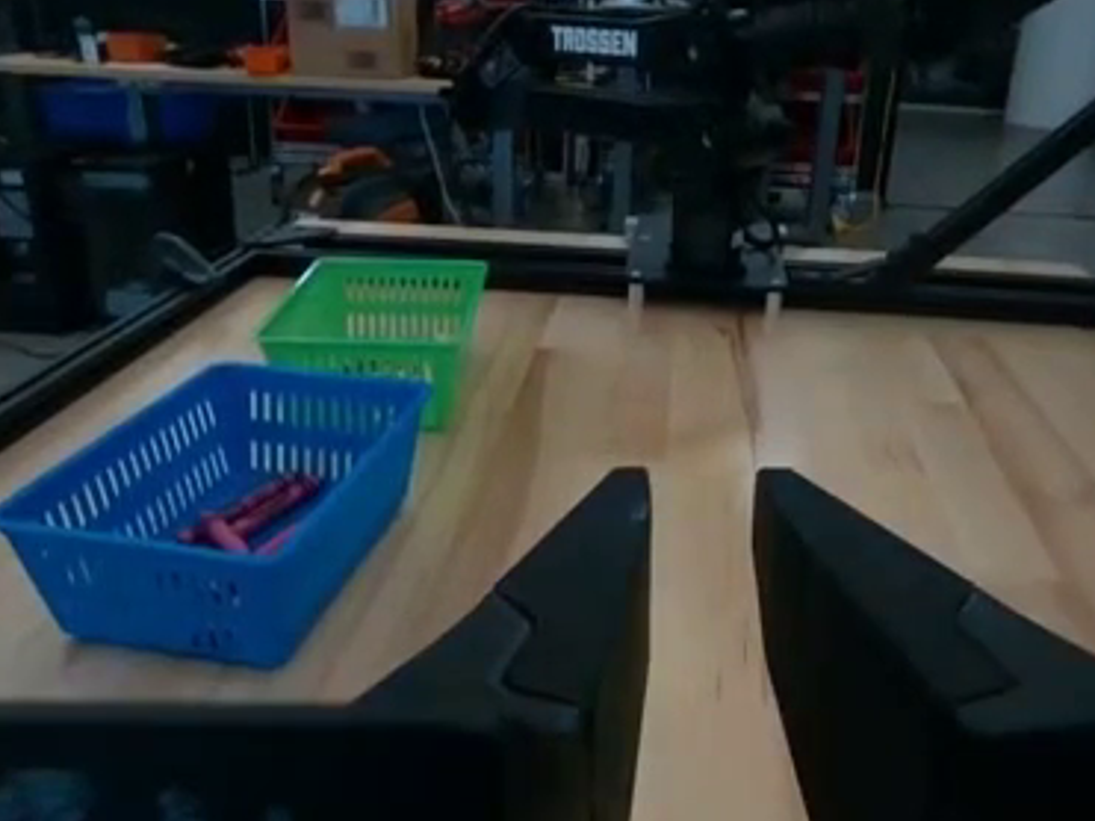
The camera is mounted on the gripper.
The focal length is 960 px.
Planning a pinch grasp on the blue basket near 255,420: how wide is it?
About 13.5cm across.

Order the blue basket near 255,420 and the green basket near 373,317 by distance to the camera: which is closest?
That's the blue basket.

